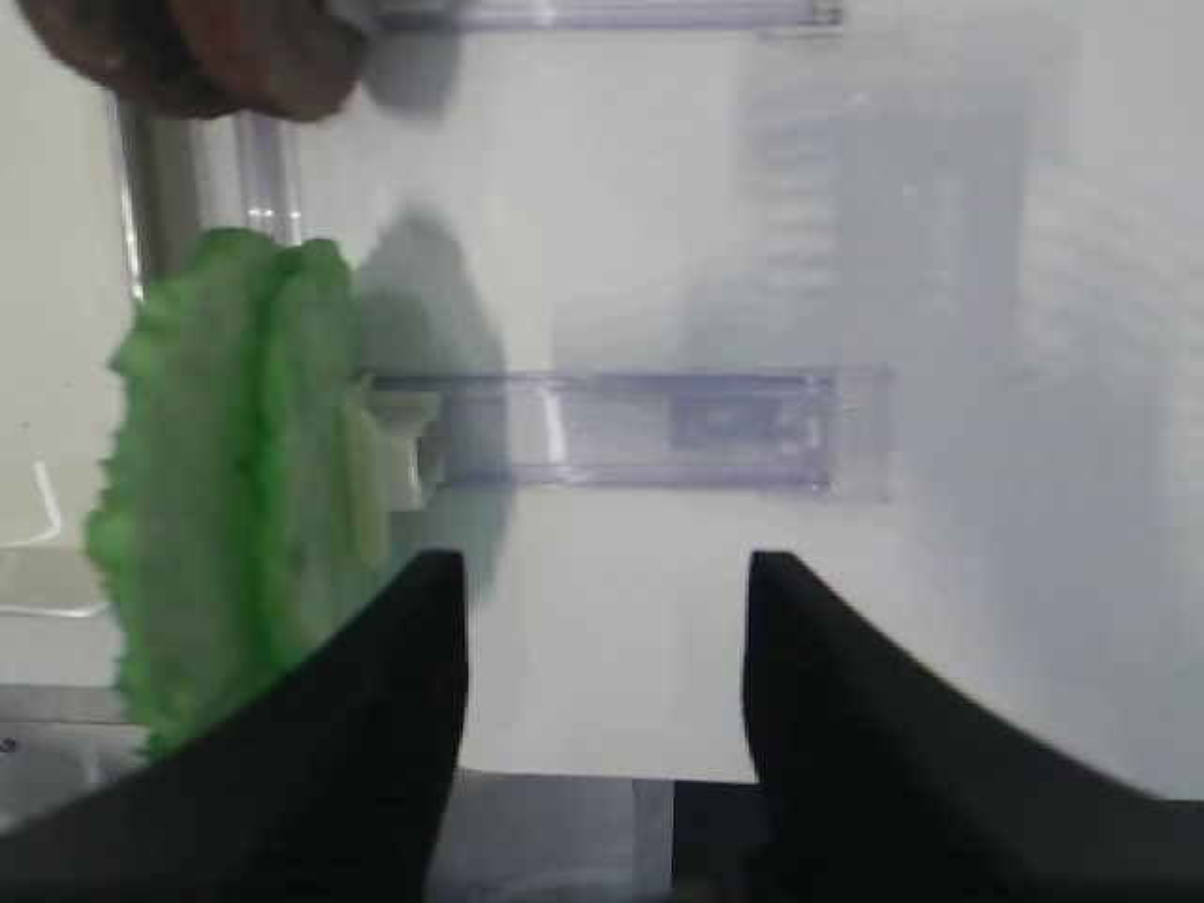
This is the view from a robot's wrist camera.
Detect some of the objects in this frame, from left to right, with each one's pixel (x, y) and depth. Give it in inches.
- brown toy patty: [136, 49], 7.1 in
- brown toy patty: [286, 59], 7.3 in
- clear plastic rail: [824, 431], 10.5 in

